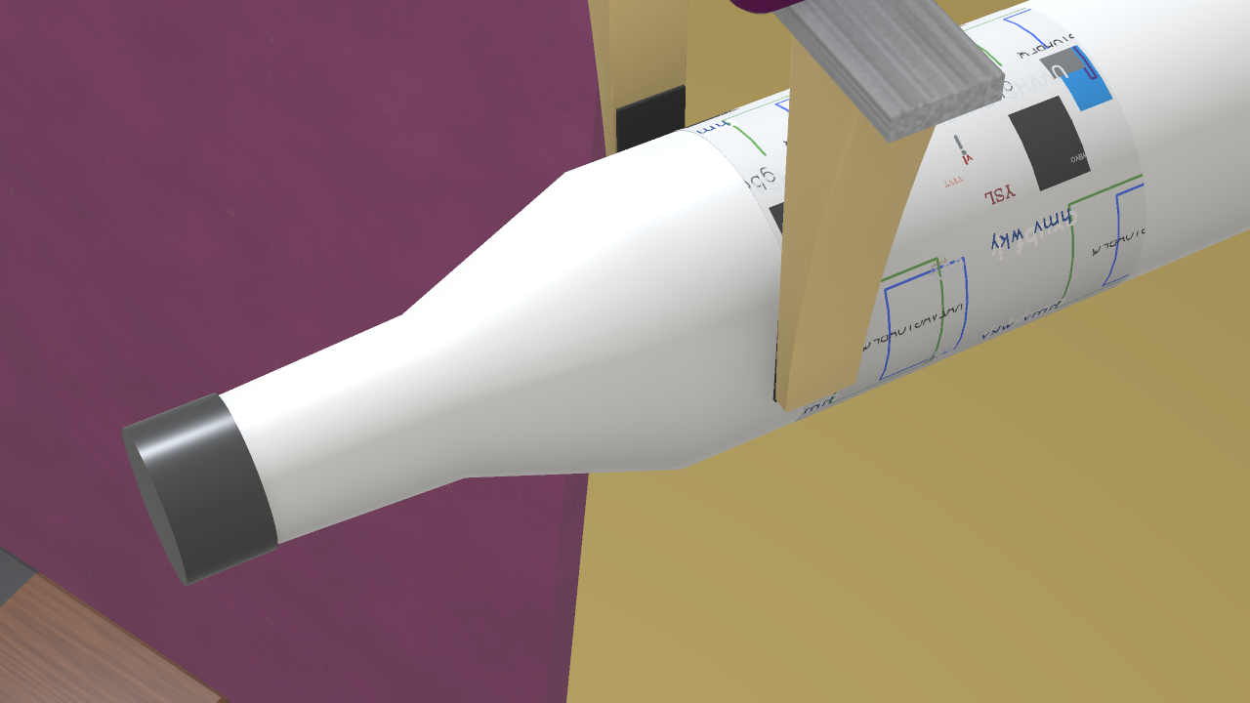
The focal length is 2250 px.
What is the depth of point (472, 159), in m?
0.845
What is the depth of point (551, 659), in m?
1.069
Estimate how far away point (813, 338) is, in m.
0.391
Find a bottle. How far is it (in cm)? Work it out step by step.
Position in the image: (688, 286)
Edge pixels: (654, 139), (765, 434)
Size in the image = √((765 − 654)² + (434 − 139)²) = 315 px
Actual size ≈ 5.8 cm
Depth = focal length × actual size ÷ size in the image = 2250 × 5.8 ÷ 315 = 41.4 cm
